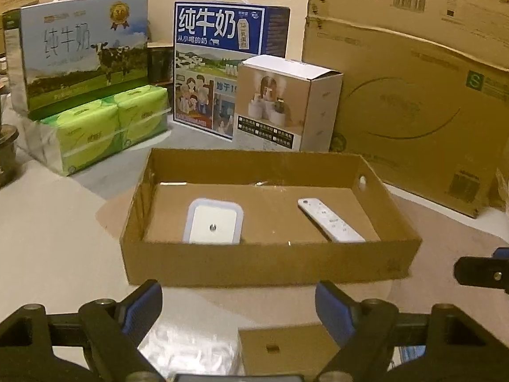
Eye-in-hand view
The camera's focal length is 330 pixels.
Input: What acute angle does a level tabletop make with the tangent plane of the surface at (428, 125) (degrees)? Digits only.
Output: 89
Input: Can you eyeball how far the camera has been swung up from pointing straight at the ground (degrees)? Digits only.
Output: 57
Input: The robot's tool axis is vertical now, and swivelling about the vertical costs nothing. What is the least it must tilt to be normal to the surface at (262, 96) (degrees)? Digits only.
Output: 89
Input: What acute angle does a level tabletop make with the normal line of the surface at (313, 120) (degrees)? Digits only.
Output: 1
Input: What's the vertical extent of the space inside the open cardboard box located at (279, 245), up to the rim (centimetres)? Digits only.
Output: 6.1
